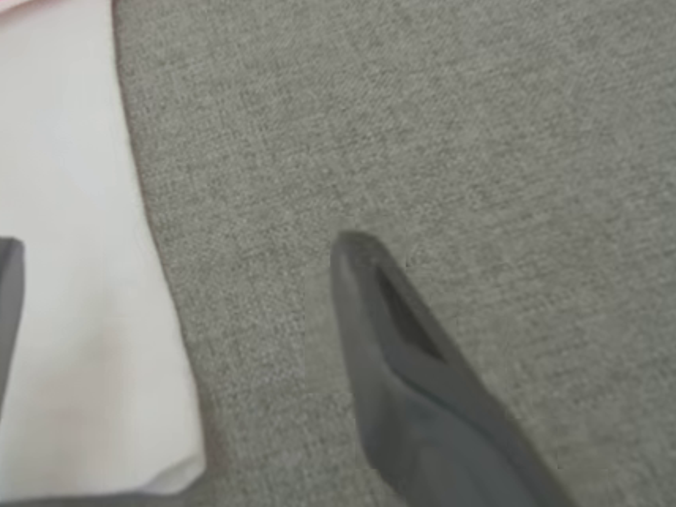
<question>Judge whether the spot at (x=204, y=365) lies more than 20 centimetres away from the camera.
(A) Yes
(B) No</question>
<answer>(B) No</answer>
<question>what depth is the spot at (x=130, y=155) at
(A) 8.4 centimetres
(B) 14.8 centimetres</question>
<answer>(B) 14.8 centimetres</answer>
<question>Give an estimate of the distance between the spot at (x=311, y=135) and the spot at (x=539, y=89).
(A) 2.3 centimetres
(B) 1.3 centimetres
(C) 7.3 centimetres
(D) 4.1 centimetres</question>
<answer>(D) 4.1 centimetres</answer>
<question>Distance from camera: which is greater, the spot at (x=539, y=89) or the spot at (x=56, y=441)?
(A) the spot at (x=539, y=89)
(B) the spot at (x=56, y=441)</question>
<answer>(A) the spot at (x=539, y=89)</answer>
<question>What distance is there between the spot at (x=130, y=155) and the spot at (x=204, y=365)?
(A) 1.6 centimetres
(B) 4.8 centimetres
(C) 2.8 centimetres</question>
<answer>(B) 4.8 centimetres</answer>
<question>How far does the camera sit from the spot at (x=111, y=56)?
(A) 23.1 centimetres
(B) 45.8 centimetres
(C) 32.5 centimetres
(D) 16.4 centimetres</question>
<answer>(D) 16.4 centimetres</answer>
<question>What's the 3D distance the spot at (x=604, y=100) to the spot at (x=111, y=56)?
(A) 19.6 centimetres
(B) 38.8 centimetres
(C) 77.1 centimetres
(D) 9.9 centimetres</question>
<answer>(D) 9.9 centimetres</answer>
